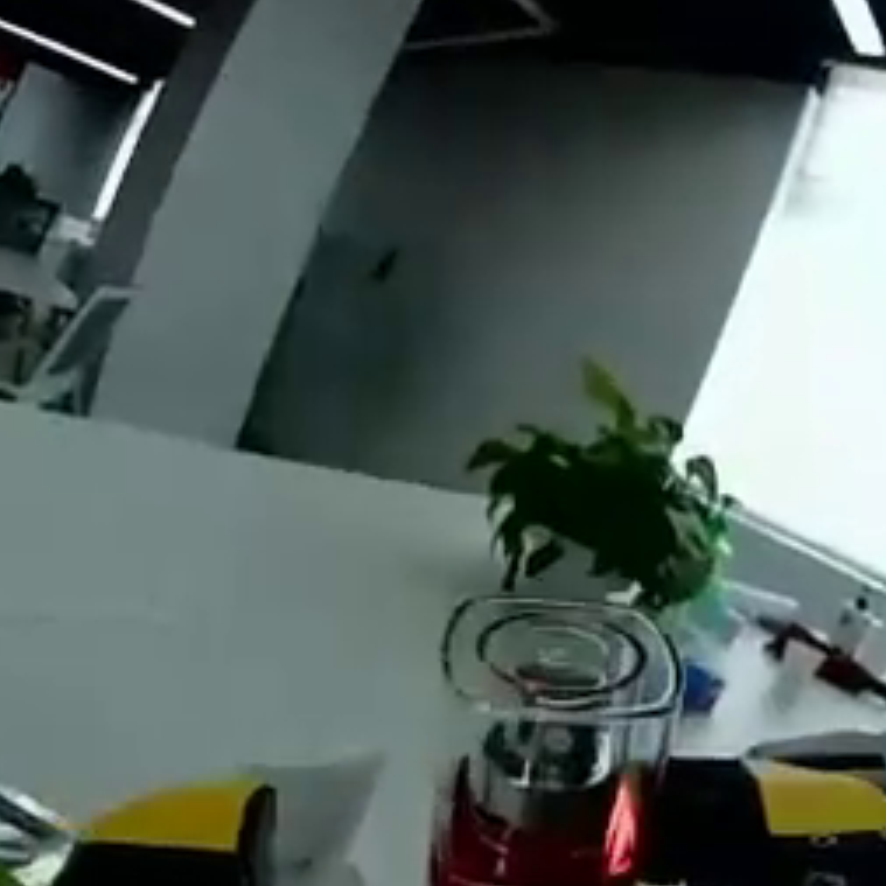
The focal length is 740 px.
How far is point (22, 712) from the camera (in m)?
0.40
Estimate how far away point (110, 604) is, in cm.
59.5
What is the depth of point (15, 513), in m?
0.66
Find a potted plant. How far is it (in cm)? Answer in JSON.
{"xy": [604, 506], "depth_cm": 103.0}
